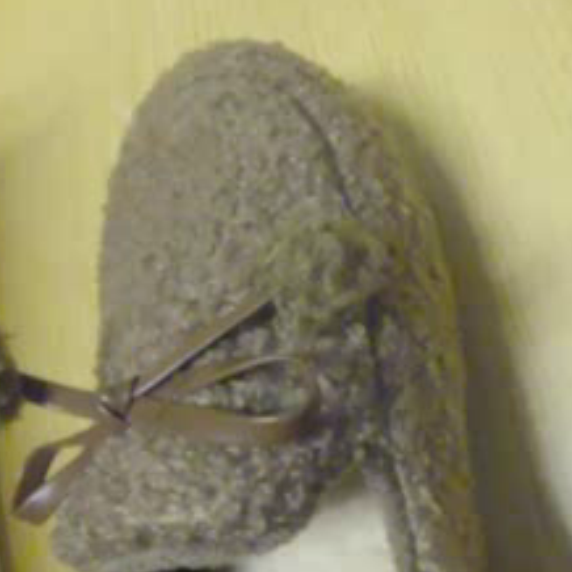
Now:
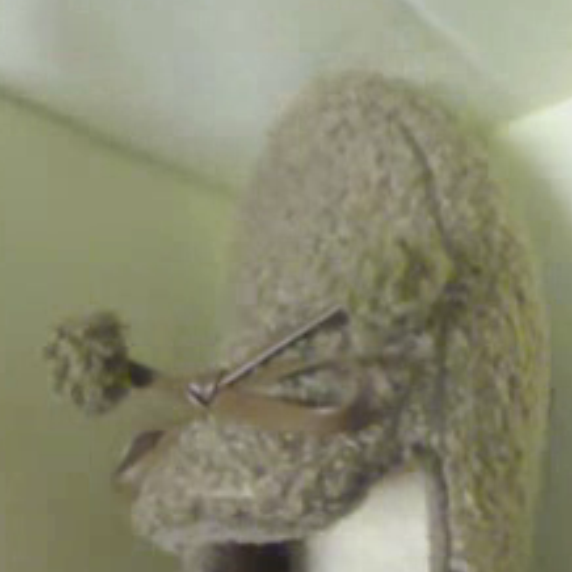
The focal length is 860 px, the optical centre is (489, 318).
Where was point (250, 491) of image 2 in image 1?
moved
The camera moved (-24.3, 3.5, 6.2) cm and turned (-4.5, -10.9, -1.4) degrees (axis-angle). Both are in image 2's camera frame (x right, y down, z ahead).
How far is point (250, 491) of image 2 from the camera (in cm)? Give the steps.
Same point in image 1: it moved, so can't triangulate
Estimated depth ≈ 13.9 cm
